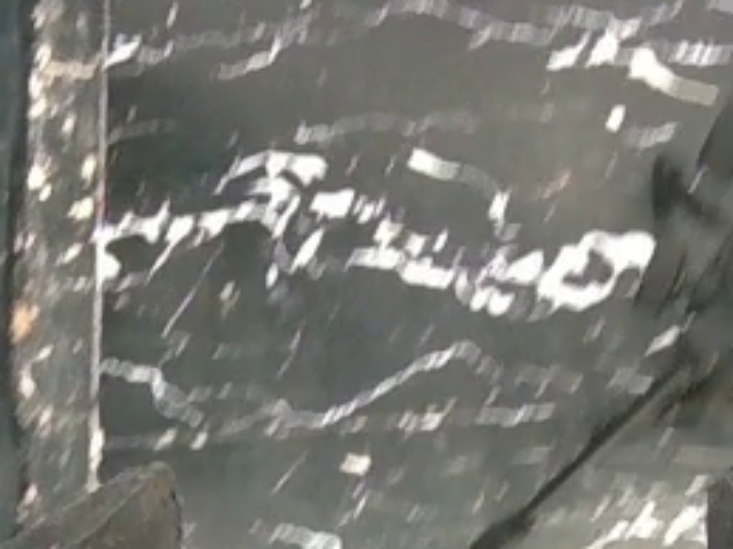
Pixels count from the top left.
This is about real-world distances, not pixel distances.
distance from the spot at 125,363 to the spot at 674,309 is roughly 7.7 inches
Along the camera's viewing axis, the spot at 587,26 is 17.3 inches out.
The spot at 329,394 is at a depth of 15.2 inches.
